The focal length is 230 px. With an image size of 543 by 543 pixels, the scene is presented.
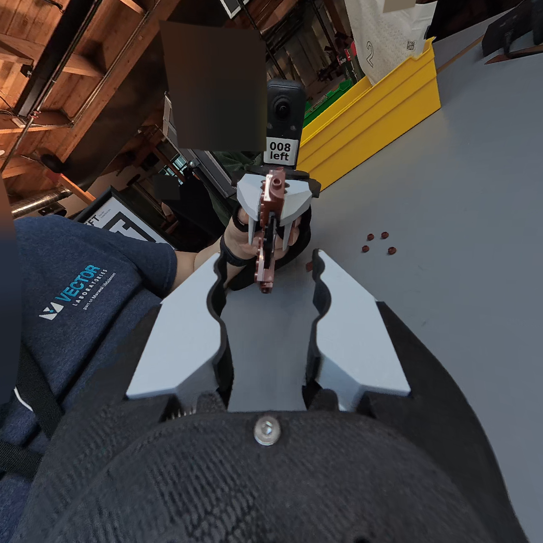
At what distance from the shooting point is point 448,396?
0.197ft

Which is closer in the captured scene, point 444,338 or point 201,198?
point 444,338

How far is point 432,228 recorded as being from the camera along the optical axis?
0.228 m

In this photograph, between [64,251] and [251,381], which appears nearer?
[251,381]

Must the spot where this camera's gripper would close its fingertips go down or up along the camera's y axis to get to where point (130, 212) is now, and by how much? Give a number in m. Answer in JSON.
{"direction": "up", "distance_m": 0.196}

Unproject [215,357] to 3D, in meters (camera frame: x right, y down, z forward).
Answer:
(-0.017, 0.027, 0.070)

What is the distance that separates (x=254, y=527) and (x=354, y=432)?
0.99 inches

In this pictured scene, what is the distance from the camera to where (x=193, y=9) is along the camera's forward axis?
3.605m

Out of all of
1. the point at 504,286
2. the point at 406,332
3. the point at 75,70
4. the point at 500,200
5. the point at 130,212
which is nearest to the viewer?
the point at 406,332

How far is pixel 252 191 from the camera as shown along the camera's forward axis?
181 mm

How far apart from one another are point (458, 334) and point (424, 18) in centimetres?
43.4

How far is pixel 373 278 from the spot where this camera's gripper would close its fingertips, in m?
0.134

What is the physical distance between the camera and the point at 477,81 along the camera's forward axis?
0.386m

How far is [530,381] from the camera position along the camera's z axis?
0.386 feet

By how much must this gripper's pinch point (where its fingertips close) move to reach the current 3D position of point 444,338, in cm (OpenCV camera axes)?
(12.0, 5.9, 0.3)

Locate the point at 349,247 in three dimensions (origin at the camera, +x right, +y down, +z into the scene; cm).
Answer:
(10.1, -3.1, 29.4)

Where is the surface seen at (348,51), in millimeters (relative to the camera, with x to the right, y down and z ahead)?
(294, -836, 865)

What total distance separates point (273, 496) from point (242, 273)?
37.1 centimetres

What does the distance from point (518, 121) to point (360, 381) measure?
374 millimetres

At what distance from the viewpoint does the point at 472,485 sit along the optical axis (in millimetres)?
45

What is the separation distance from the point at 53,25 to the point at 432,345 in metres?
5.270

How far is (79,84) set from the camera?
13.485 ft

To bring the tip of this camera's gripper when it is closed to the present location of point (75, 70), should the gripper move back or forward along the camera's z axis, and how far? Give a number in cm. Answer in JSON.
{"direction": "forward", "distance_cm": 327.5}

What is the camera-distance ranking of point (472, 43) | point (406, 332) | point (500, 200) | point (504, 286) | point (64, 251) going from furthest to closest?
point (472, 43) > point (64, 251) > point (500, 200) > point (504, 286) > point (406, 332)

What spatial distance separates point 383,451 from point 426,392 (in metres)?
0.024

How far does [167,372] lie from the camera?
66mm

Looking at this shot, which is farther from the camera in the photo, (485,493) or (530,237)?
(530,237)
